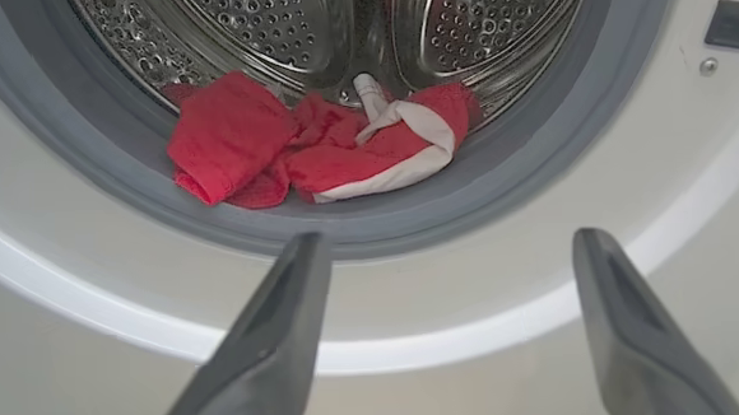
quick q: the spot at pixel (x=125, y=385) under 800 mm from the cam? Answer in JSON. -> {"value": true}
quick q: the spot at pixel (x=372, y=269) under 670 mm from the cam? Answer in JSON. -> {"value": true}
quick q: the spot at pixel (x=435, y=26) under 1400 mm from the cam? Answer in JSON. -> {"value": true}
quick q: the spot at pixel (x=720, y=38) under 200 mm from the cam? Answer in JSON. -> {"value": false}
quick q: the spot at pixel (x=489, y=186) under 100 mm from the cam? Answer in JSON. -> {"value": false}
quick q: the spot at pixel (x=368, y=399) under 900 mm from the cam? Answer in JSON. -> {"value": true}
